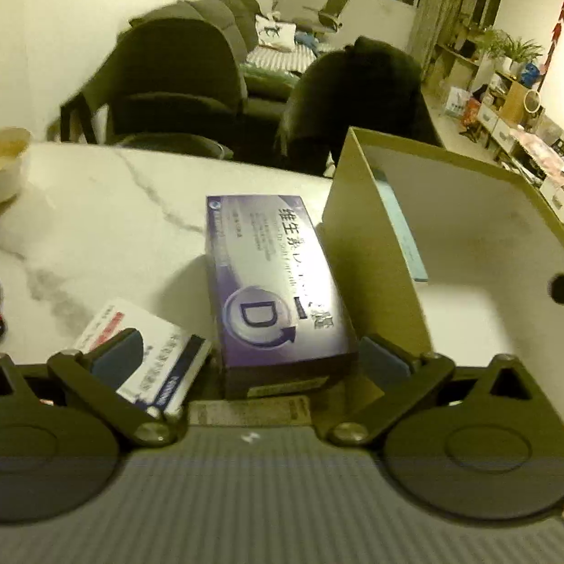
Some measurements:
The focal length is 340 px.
width of the cardboard box at x=285, y=329?
Options: 8 cm | 30 cm | 4 cm | 16 cm
Answer: 8 cm
